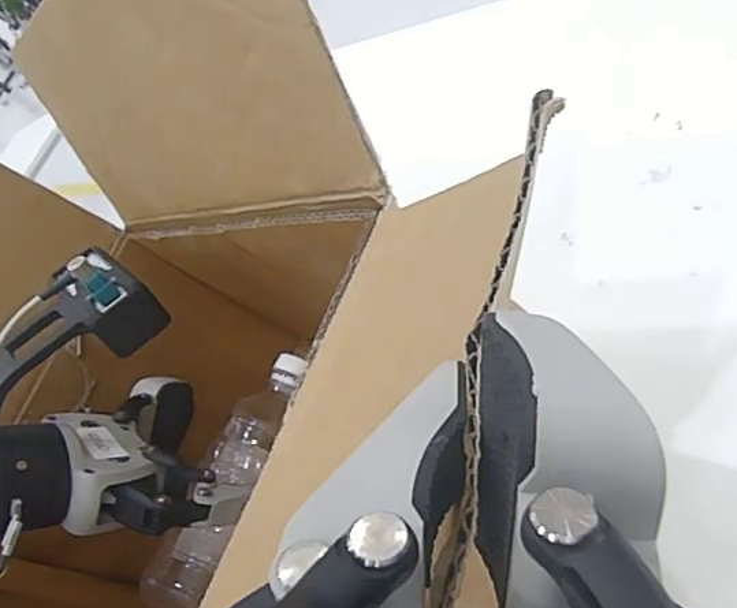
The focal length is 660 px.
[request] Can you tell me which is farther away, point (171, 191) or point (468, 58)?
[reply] Point (468, 58)
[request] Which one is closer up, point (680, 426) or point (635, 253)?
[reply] Point (680, 426)
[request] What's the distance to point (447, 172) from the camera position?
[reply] Roughly 52.5 cm
